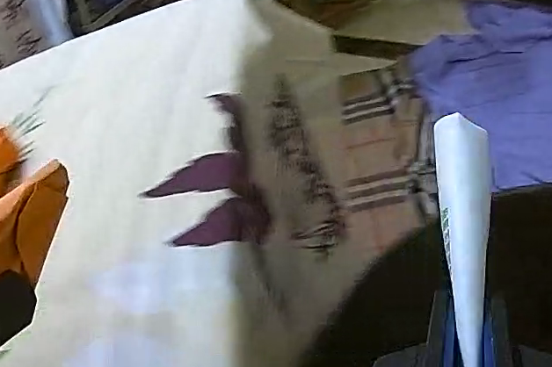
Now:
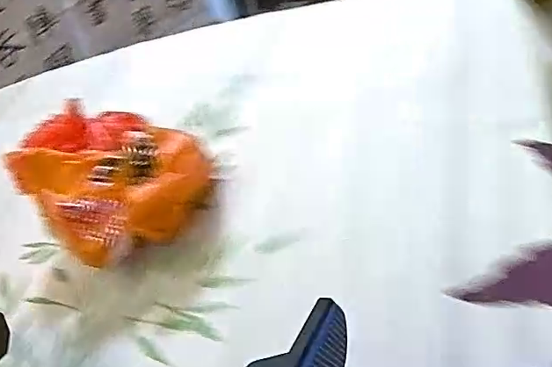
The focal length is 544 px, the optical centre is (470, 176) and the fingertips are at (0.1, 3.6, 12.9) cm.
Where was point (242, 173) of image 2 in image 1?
[38, 152]
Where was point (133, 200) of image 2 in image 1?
out of view
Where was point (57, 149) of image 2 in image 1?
out of view
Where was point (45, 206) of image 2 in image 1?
out of view
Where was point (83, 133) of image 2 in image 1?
out of view
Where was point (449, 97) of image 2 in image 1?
[173, 75]
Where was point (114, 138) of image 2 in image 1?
out of view
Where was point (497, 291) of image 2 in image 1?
[165, 188]
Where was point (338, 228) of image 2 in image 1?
[88, 171]
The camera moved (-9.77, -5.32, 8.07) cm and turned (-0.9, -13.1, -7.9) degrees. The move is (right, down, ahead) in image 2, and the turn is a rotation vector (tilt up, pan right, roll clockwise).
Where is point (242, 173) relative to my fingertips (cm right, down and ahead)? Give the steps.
Same point in image 1: (38, 152)
Lens distortion: too large to triangulate
Depth by eye ~ 24.4 cm
Right of the camera ~ -10.9 cm
Down from the camera ~ -0.1 cm
From the fingertips = (right, down, depth) - fingertips = (-10.9, -0.1, 24.4) - (0.1, 3.6, 12.9) = (-11.0, -3.7, 11.5) cm
Between the fingers? no
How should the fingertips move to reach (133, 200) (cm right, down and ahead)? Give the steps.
Same point in image 1: out of view, so can't triangulate
Depth by eye ~ 18.5 cm
Right of the camera ~ -13.4 cm
Down from the camera ~ 1.0 cm
From the fingertips = (right, down, depth) - fingertips = (-13.4, 1.0, 18.5) - (0.1, 3.6, 12.9) = (-13.5, -2.6, 5.6) cm
Between the fingers? no
